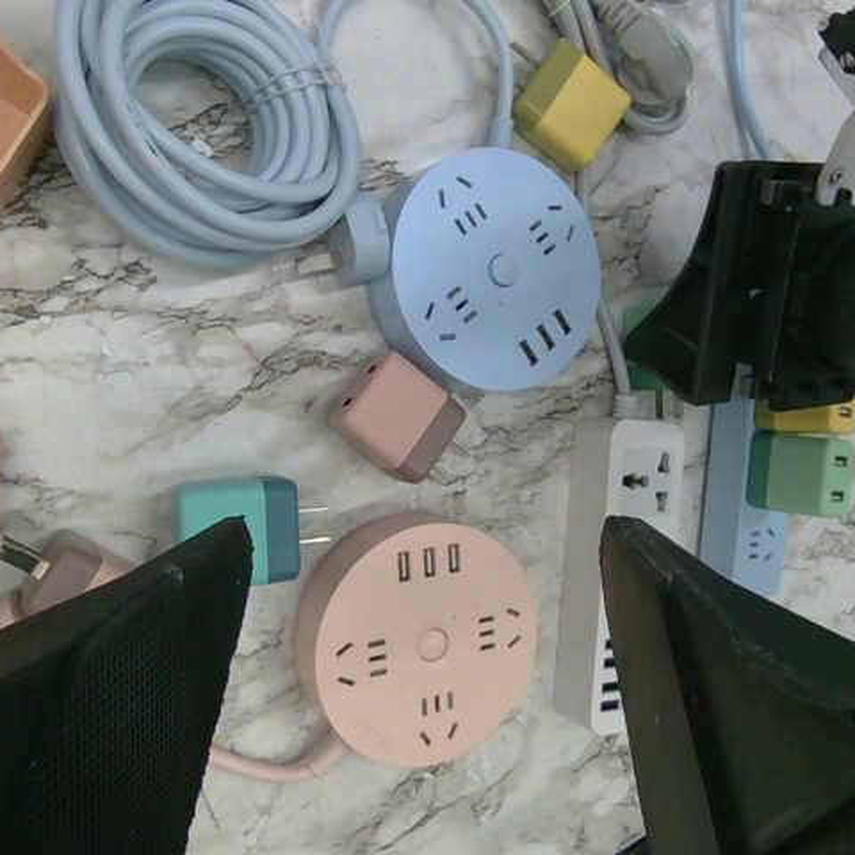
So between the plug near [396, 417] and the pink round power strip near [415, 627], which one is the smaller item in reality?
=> The plug.
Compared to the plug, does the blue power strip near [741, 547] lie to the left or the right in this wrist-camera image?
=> Right.
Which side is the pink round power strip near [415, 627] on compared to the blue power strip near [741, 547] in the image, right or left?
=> Left.
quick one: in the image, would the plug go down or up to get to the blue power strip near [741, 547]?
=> Down.
